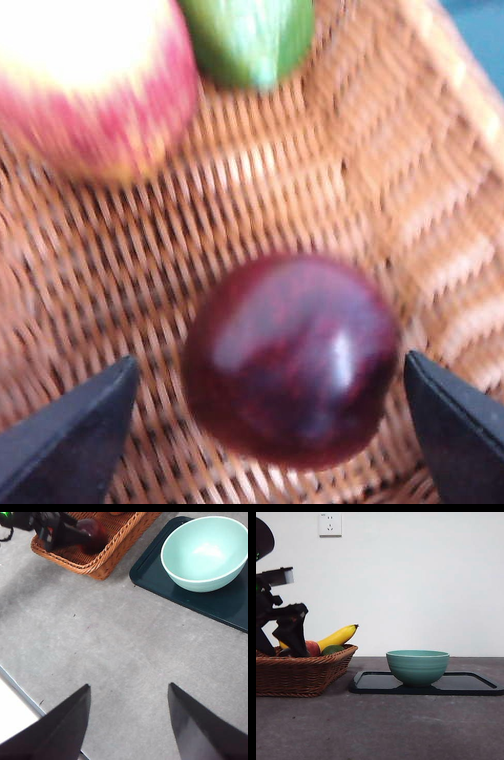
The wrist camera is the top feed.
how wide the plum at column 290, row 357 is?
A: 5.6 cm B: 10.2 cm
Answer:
A: 5.6 cm
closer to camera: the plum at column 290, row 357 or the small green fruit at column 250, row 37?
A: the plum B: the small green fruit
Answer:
A: the plum
